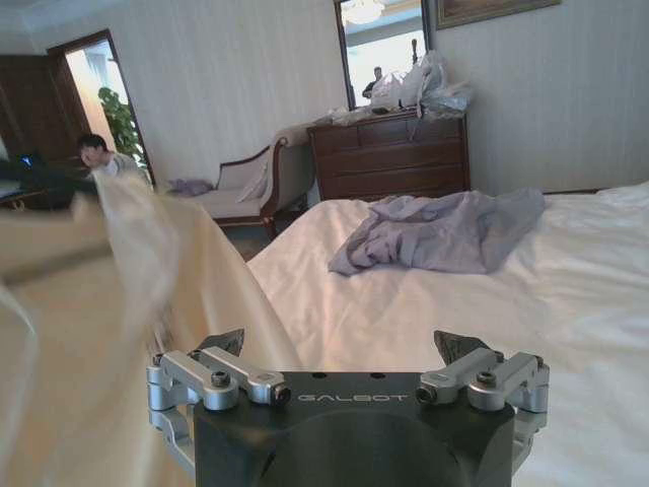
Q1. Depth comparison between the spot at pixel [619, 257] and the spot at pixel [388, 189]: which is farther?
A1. The spot at pixel [388, 189].

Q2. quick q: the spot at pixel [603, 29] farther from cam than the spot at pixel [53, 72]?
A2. No.

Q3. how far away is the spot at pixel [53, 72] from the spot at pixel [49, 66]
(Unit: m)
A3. 0.06 m.

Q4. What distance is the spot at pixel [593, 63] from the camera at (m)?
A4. 2.65 m.

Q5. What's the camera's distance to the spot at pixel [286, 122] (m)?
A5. 3.59 m.

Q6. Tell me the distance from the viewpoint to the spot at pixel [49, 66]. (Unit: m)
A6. 4.16 m.

